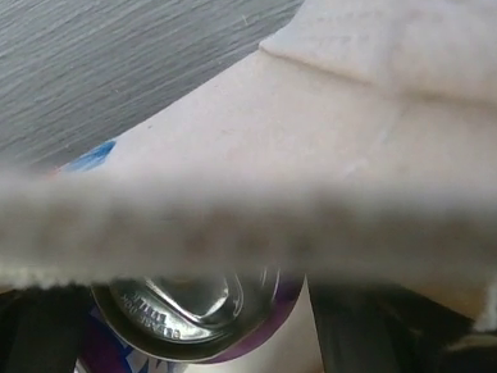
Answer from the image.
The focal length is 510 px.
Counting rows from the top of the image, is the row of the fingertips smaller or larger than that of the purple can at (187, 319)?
smaller

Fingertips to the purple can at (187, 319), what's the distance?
about 2.6 cm

